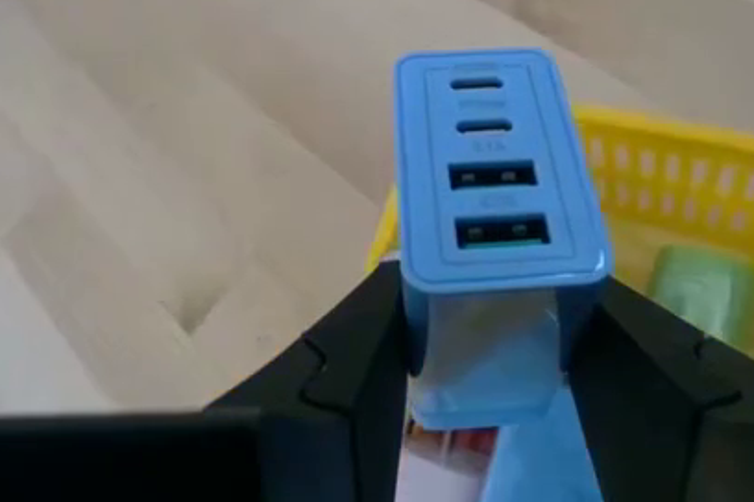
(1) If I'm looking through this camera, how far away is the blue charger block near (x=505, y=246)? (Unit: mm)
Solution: ~79mm
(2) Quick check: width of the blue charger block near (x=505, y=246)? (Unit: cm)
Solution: ~2.7cm
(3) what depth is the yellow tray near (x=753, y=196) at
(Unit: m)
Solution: ~0.165m
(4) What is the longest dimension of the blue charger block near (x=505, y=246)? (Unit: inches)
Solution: ~2.6in
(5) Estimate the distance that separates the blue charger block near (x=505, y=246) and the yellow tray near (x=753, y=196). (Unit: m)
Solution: ~0.116m
